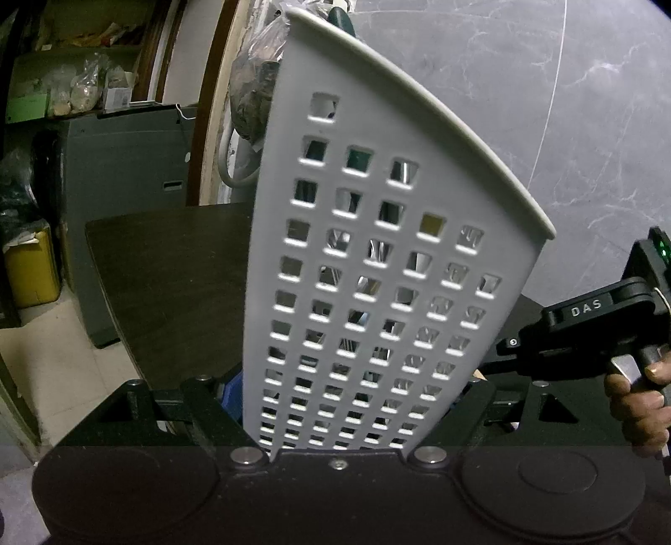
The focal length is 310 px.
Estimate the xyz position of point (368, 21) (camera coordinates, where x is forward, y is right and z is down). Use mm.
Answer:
(463, 58, -550)

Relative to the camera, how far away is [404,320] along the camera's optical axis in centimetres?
8.0

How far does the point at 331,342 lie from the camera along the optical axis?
0.085m

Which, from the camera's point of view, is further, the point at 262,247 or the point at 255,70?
the point at 255,70

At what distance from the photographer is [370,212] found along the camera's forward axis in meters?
0.067

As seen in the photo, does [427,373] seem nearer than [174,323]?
Yes

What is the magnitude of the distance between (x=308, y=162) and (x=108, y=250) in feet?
1.029

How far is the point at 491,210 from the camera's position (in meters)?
0.063

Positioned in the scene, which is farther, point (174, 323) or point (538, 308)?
point (538, 308)

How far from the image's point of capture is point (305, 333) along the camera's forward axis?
0.085 meters

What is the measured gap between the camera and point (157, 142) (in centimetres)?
82.1

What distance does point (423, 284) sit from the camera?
0.075 m

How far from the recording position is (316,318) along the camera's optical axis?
83 millimetres

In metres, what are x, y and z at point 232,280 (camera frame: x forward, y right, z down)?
(0.277, -0.098, -0.009)

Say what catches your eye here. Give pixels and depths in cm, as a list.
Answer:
- perforated grey utensil caddy (377, 260): 7.6 cm

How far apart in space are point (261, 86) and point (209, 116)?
34.1 centimetres

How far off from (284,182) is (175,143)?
3.545 ft

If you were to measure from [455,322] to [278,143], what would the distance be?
6.1cm
